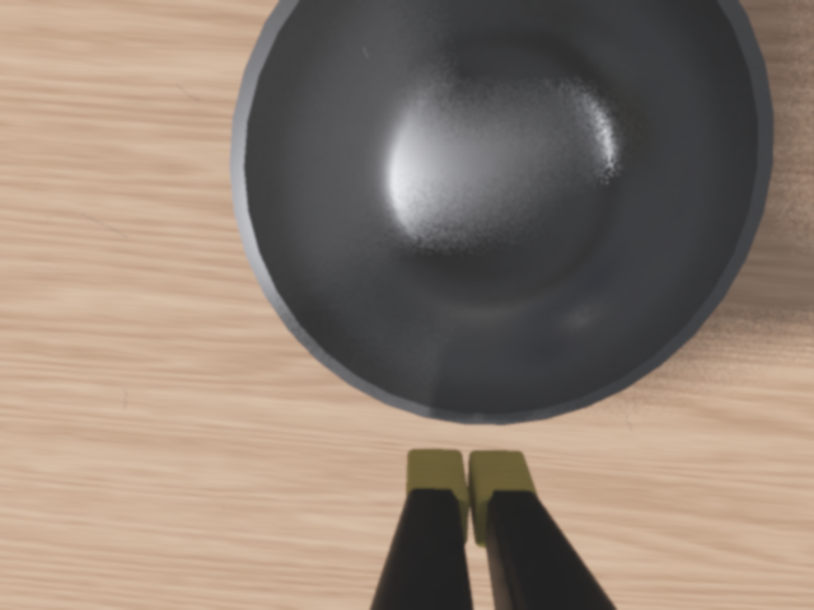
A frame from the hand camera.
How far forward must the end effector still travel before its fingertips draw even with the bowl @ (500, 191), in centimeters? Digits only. 4.4
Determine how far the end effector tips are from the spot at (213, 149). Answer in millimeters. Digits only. 99
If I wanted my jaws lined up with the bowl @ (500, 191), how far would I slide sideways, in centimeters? right: 1.1
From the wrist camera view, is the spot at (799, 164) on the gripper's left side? No
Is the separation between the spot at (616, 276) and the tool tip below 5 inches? Yes
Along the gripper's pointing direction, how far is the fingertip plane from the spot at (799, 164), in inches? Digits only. 1.8
